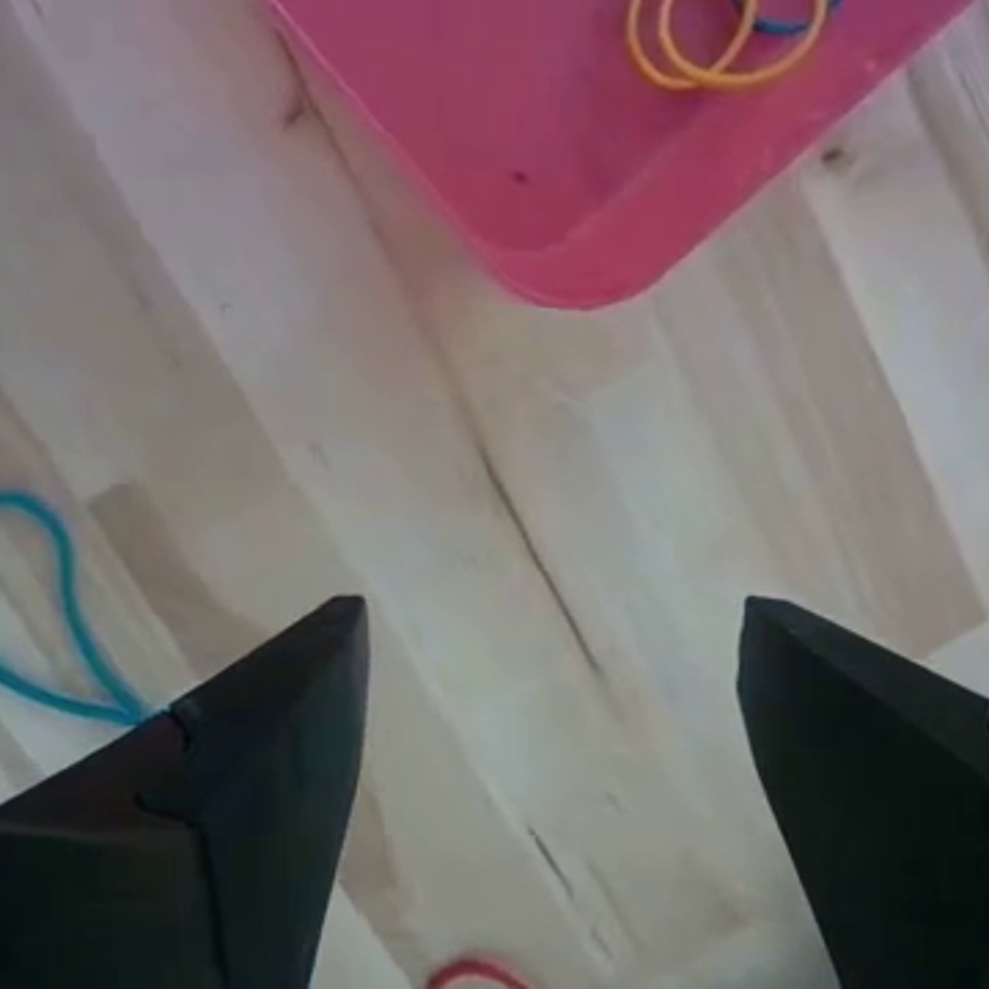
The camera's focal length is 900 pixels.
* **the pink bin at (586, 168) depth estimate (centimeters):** 19.6
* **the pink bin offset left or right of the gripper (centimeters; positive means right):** 1.1
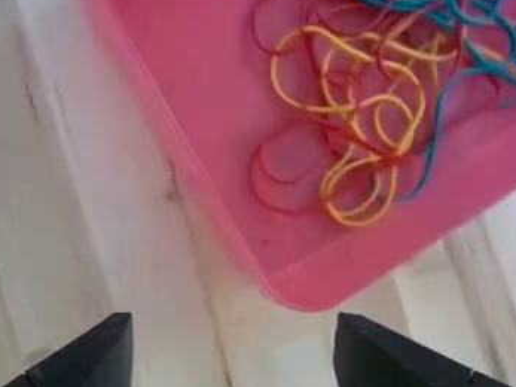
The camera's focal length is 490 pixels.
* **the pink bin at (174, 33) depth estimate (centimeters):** 22.9
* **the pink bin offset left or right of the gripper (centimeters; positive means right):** -2.1
